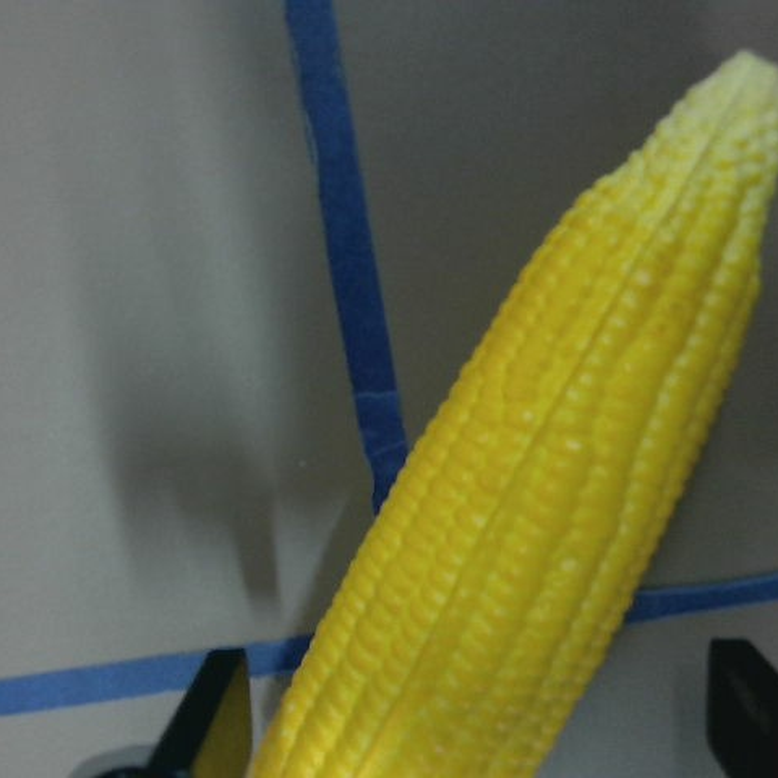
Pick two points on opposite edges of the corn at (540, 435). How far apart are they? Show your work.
Real size ~ 4.6 cm
Opposite edges: (452, 389), (674, 506)
Apparent size = sqrt((674 - 452)**2 + (506 - 389)**2) = 251 px
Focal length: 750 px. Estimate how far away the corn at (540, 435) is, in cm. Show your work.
Distance from the camera = focal length * real size / apparent size = 750 * 4.6 / 251 = 13.7 cm
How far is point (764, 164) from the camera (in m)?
0.128
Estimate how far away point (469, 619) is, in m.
0.134
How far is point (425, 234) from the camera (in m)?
0.162
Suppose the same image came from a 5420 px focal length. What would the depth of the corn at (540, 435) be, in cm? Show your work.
Distance from the camera = focal length * real size / apparent size = 5420 * 4.6 / 251 = 99.3 cm
